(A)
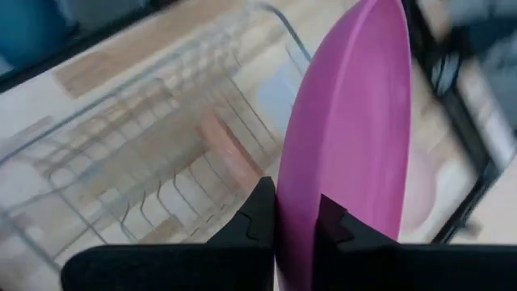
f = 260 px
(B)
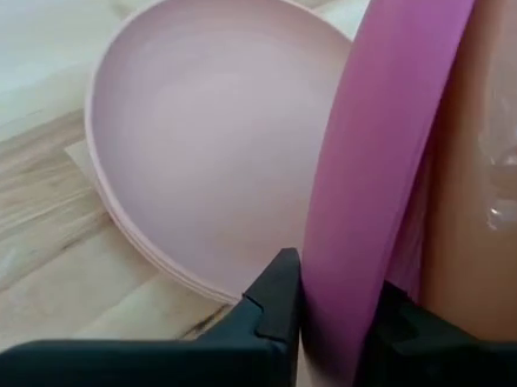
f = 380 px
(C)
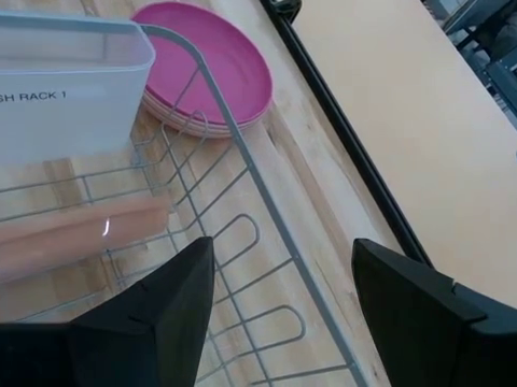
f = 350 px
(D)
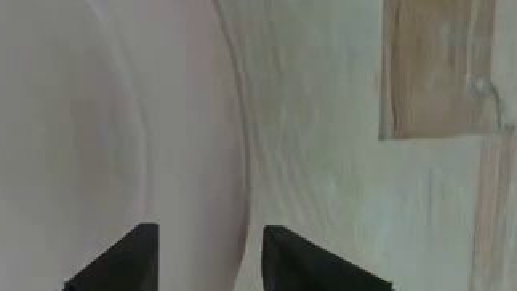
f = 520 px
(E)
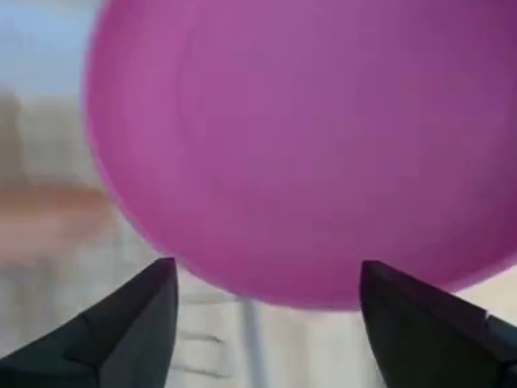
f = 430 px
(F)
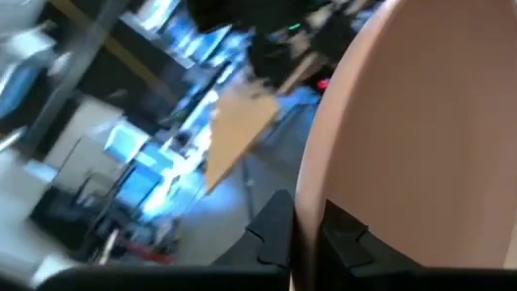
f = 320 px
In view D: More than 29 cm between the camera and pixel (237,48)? no
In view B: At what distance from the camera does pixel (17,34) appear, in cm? Pixel (17,34) sits about 22.9 cm away.
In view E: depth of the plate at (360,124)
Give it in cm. It's 19.8 cm away.
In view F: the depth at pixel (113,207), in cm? Roughly 404.8 cm from the viewpoint.
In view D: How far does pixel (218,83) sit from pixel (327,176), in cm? roughly 4.3 cm
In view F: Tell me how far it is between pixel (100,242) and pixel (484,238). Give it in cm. Approximately 403.9 cm.
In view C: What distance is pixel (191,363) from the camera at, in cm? It's about 8.1 cm away.
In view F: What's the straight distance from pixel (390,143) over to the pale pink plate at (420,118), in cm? approx 2.6 cm
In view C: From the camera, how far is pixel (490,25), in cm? 270.0 cm, roughly.
